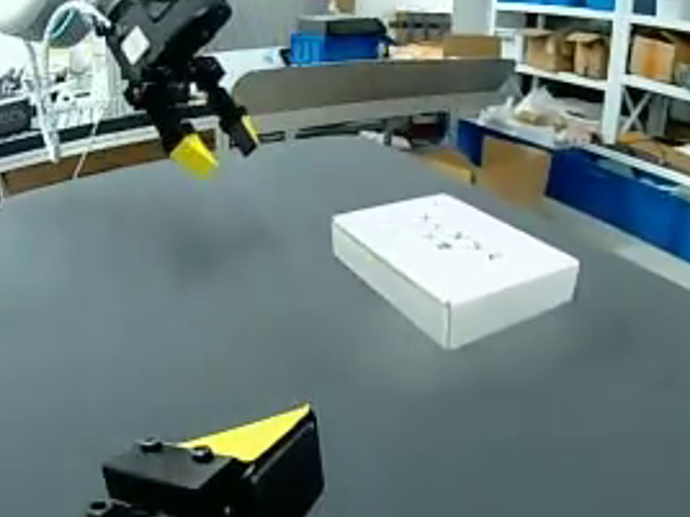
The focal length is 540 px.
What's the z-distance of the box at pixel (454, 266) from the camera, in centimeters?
around 44.0 cm

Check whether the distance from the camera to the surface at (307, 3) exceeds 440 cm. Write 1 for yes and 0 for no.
0

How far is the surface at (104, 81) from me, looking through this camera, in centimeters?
around 148.7 cm

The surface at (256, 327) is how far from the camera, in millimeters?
around 440 mm

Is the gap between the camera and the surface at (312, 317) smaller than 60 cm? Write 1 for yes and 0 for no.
1

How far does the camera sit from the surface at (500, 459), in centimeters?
around 29.3 cm

